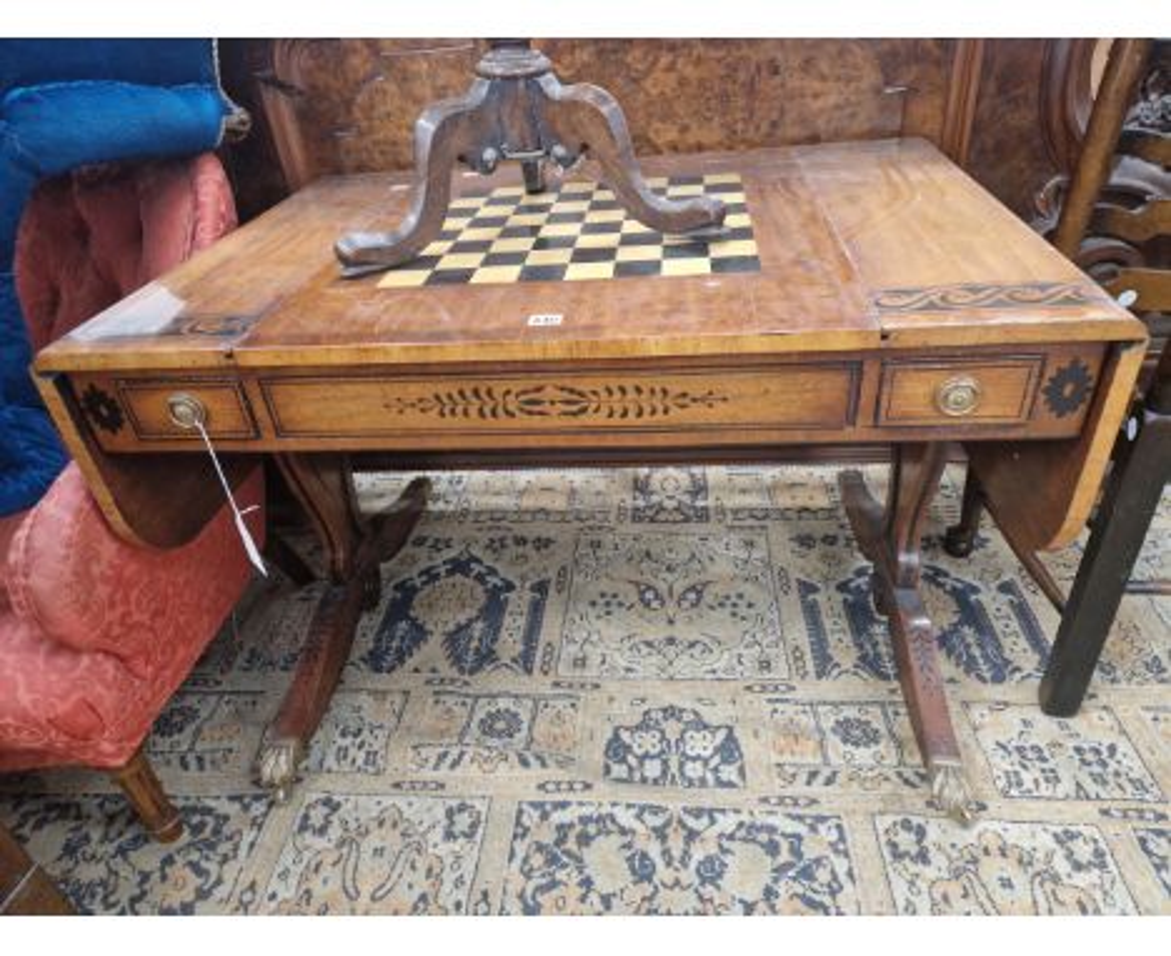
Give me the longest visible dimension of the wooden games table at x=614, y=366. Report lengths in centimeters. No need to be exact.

94 cm

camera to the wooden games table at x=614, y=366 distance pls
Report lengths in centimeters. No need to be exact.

83 cm

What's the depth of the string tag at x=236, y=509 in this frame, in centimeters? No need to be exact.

101 cm

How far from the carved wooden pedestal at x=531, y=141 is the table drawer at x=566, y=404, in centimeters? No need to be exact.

28 cm

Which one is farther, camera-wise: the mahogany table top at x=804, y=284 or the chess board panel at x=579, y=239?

the chess board panel

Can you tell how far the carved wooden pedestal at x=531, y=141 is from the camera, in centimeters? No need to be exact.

96 cm

